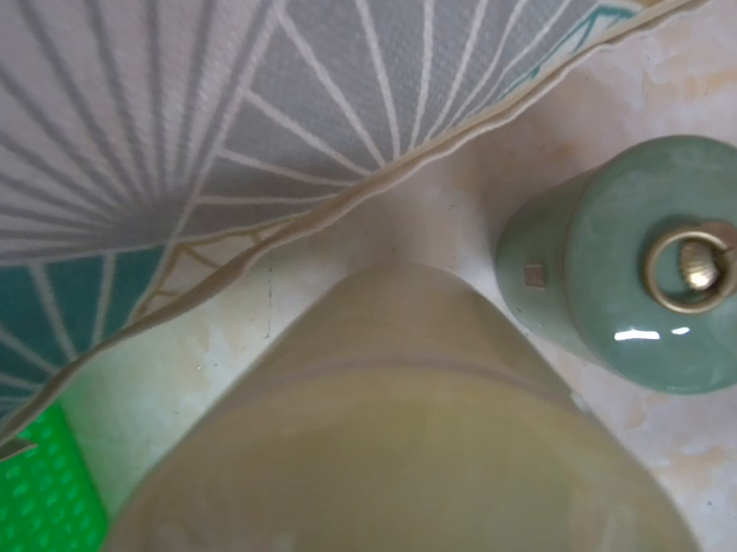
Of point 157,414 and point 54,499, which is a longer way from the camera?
Point 157,414, it's more distant.
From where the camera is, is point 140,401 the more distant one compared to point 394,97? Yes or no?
Yes.
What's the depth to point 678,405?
It's about 19.6 cm away.
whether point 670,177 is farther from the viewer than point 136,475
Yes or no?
No.
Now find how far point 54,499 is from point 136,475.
About 3.5 cm, straight-line.
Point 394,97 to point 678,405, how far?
approx 22.6 cm
